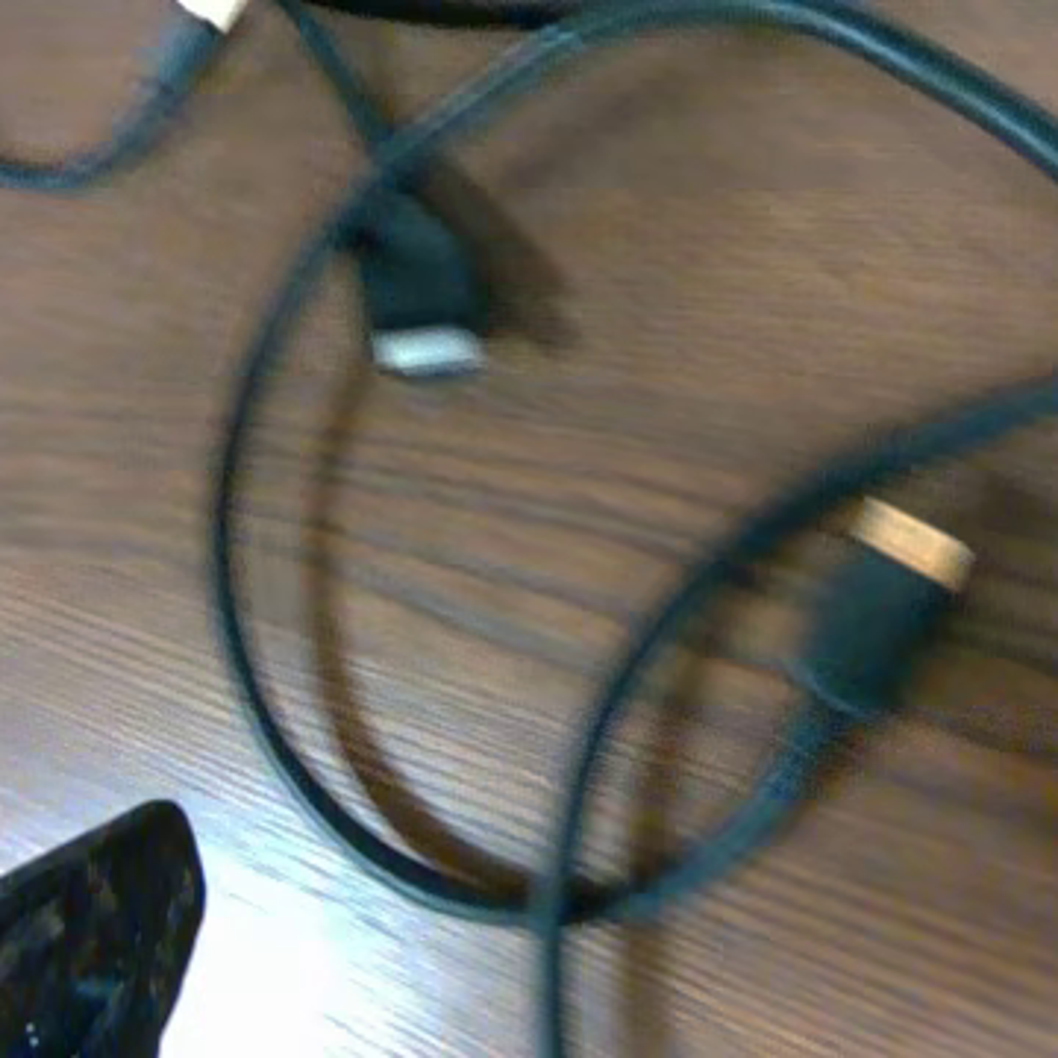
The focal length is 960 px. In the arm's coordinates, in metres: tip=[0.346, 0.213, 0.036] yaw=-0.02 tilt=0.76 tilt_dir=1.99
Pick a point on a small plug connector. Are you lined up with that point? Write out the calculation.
Small plug connector: at (894, 589)
Spot straight below the gripper: (788, 841)
Error right in the picture ≈ 0.019 m
Error up in the picture ≈ 0.033 m
Picture right, in the arm's axes = (cos(yaw), sin(yaw)) = (cos(-0.02), sin(-0.02)) = (1.000, -0.020)
Picture up, in the arm's axes = (-sin(yaw), cos(yaw)) = (0.020, 1.000)
Move = error right * picture right + error up * picture up = 0.019 * (1.000, -0.020) + 0.033 * (0.020, 1.000) = (0.020, 0.033) m
New position = tip + move = (0.346, 0.213) + (0.020, 0.033) = (0.366, 0.246) m
Length of the move = sqrt(0.020^2 + 0.033^2) = 0.039 m
Lined up (within 0.02 m)? 0.039 >= 0.02, so no
